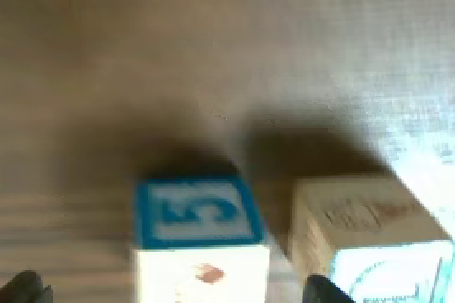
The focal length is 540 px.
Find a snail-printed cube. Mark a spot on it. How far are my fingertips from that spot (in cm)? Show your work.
Where the fingertips would meet: pixel (168, 301), depth ≈ 9.5 cm
Snail-printed cube: pixel (201, 252), depth ≈ 11.5 cm
Ahead = object depth - fingertip depth = 11.5 - 9.5 = 2.0 cm
Right of the fingertips ≈ 0.7 cm
Down from the fingertips ≈ -0.3 cm
Straight-line distance = √(ahead² + right² + down²) = √(2.0² + 0.7² + (-0.3)²) = 2.1 cm
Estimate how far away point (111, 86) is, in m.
0.13
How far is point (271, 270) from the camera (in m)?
0.16
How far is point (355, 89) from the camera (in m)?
0.14
